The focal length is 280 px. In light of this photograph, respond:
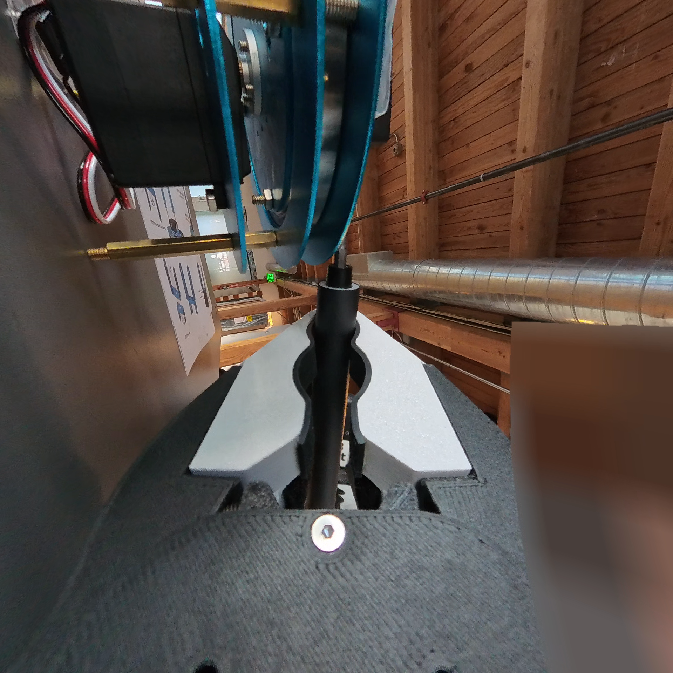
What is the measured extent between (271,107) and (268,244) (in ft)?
0.155

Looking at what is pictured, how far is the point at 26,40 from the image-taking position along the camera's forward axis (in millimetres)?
82

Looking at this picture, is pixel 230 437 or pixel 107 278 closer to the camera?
pixel 230 437

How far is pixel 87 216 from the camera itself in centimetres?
9.9

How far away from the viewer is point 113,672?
3.7 centimetres

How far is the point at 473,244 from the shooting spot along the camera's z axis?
269.2 centimetres

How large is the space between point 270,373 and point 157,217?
19.0 centimetres

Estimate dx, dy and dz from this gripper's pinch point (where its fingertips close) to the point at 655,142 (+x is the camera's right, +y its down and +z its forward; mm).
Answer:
(1685, -1009, 1337)

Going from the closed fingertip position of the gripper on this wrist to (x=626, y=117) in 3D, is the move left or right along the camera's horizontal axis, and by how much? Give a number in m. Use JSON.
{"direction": "right", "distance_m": 1.617}

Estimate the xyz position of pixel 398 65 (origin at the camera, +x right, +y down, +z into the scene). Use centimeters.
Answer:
(67.9, -297.2, 309.9)

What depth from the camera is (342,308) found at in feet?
0.349

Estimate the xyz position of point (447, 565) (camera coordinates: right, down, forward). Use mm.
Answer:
(18, 37, 46)

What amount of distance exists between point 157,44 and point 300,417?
9.9 centimetres

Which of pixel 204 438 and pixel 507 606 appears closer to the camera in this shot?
pixel 507 606

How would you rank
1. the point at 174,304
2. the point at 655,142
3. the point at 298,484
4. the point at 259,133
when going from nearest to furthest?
the point at 259,133, the point at 298,484, the point at 174,304, the point at 655,142

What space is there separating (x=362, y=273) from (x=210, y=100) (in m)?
3.397

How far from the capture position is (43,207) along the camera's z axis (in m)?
0.075

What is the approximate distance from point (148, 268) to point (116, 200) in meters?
0.054

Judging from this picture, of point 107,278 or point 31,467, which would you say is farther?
point 107,278

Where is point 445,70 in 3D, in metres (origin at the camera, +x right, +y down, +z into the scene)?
(0.993, -2.422, 2.576)

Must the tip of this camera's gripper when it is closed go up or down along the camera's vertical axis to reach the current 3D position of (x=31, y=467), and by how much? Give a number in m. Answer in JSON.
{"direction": "down", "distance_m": 0.039}

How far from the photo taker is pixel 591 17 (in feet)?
5.328

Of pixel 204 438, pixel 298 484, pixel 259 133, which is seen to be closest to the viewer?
pixel 204 438

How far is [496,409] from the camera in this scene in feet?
9.091

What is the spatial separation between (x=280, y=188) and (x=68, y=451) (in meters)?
0.094

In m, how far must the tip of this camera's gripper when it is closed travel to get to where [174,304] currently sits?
0.130

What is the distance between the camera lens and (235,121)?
0.080 metres
